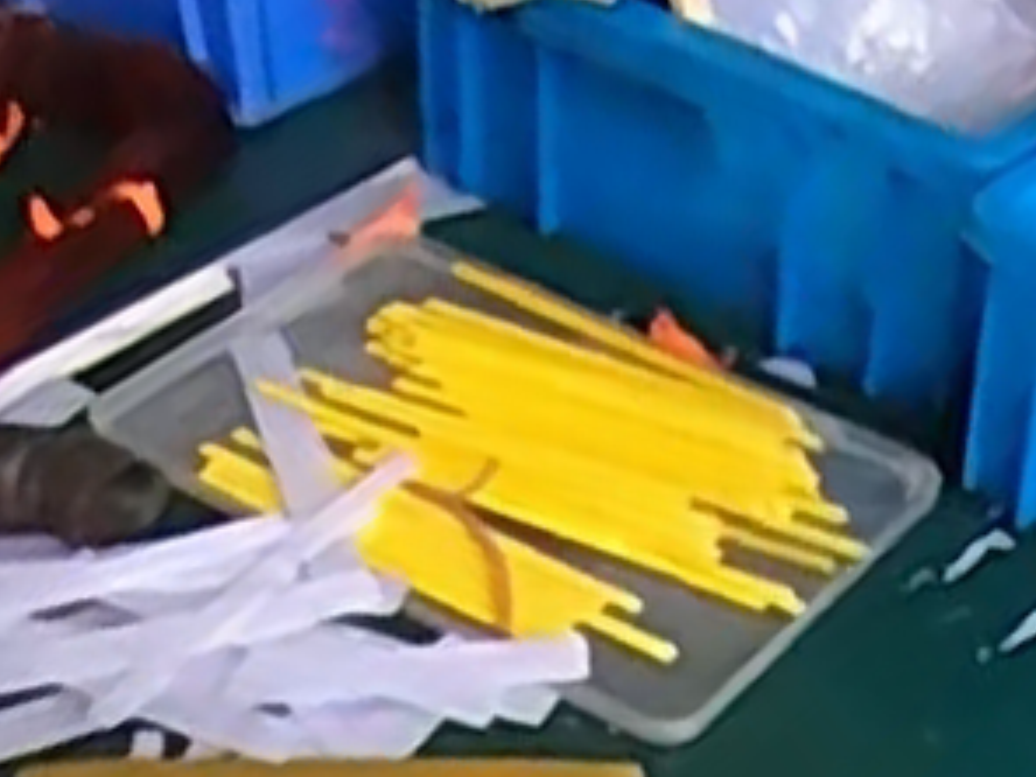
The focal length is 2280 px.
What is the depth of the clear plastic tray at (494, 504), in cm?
56.3
